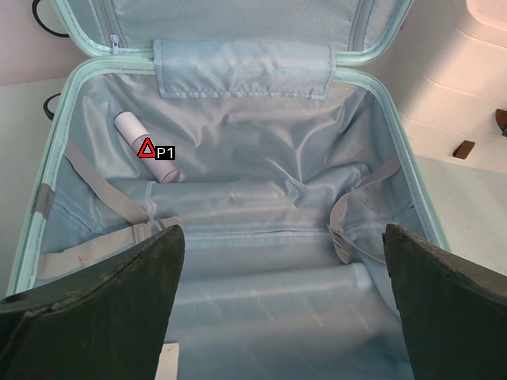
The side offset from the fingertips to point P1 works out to 0.19 meters to the left.
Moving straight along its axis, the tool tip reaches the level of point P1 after 0.26 meters.
